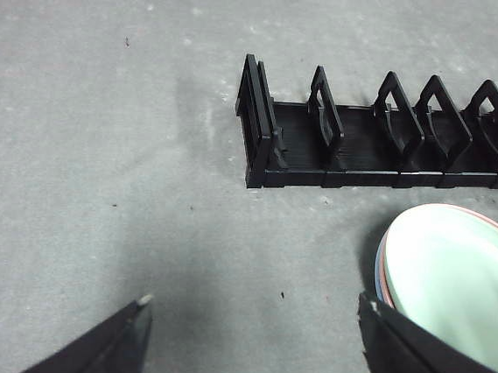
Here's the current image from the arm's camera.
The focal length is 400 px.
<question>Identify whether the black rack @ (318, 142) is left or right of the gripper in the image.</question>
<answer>I'd say right.</answer>
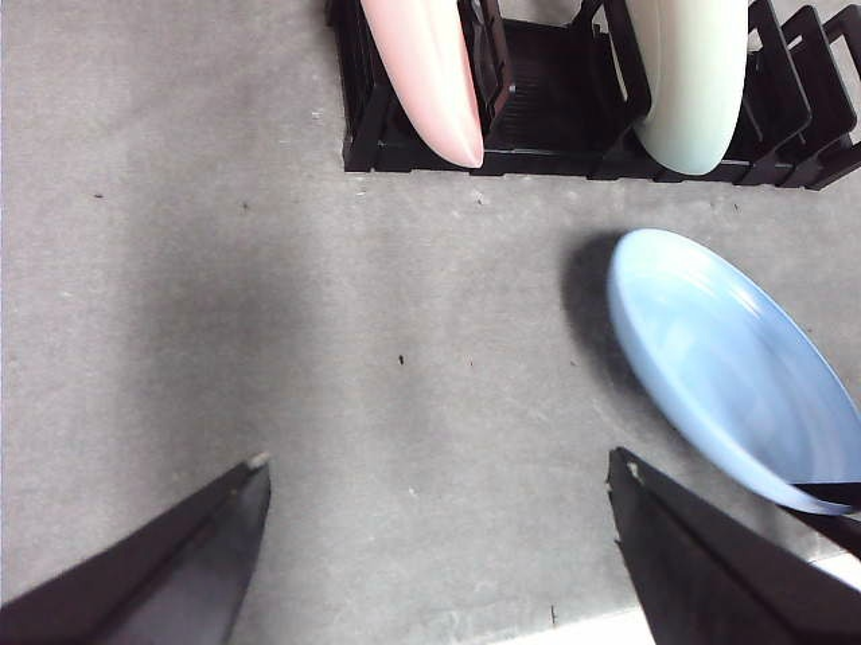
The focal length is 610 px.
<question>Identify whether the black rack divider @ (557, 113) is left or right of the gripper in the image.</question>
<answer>I'd say right.</answer>
